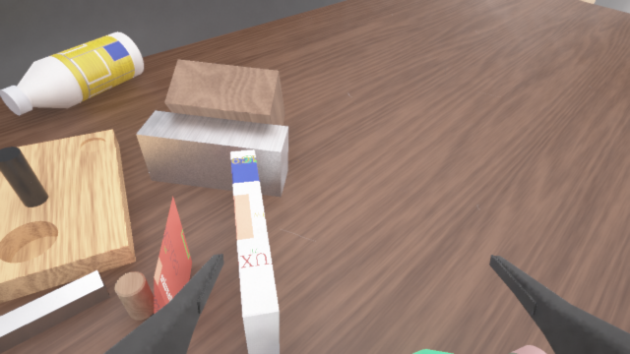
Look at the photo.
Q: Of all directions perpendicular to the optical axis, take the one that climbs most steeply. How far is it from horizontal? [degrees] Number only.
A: 47
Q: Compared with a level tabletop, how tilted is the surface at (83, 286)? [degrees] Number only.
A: 0
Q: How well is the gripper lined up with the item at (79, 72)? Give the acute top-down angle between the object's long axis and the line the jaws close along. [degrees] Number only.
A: 61
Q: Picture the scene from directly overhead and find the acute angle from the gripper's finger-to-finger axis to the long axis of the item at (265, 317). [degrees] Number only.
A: 78
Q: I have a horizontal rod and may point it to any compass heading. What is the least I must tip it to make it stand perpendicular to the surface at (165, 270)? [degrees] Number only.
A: 0
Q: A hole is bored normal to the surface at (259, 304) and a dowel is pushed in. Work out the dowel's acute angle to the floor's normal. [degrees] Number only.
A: 0
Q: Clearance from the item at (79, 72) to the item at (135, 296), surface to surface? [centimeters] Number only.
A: 28
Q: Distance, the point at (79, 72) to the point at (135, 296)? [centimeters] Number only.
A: 32
